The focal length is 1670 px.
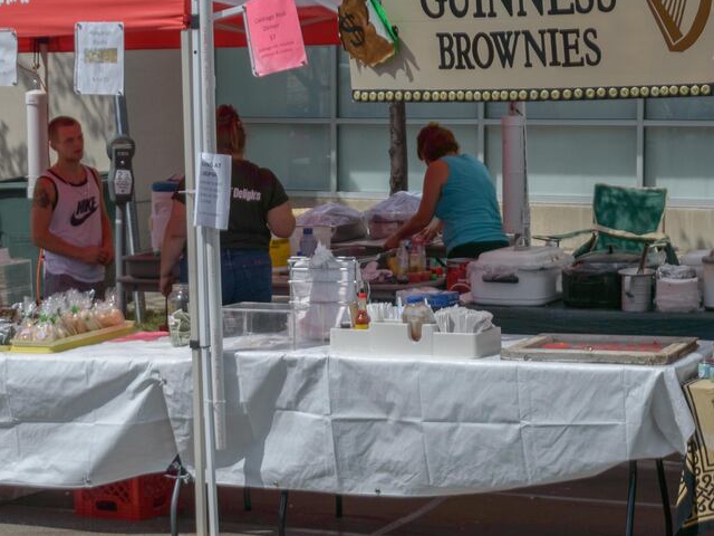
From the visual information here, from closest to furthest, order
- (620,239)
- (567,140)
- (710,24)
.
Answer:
(710,24) → (620,239) → (567,140)

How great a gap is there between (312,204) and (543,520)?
29.2 ft

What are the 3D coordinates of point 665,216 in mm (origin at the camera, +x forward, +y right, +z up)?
(14544, 2679, 452)

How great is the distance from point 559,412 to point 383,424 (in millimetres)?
744

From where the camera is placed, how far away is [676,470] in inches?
337

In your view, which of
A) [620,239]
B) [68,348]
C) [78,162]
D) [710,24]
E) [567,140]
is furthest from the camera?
[567,140]

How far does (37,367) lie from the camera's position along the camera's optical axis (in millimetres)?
7265

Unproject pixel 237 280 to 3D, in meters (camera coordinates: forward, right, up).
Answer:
(8.05, -0.58, -0.06)

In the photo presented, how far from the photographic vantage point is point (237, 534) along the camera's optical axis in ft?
24.4

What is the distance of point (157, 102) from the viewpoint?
16.8 m

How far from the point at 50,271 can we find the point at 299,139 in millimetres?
7732

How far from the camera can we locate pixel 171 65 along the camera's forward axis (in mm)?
17097

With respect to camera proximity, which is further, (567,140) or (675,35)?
(567,140)

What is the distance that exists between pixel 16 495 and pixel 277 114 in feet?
28.4

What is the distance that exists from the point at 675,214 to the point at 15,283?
7.60 m

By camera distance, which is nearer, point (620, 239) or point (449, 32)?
point (449, 32)

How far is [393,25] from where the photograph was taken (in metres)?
6.68

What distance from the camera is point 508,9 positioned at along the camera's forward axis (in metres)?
6.51

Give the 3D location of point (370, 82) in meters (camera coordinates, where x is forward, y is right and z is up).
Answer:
(6.81, 0.06, 0.76)

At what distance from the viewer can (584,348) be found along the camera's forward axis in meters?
6.80

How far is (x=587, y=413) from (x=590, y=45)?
4.68 feet

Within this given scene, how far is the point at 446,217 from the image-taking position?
925 centimetres
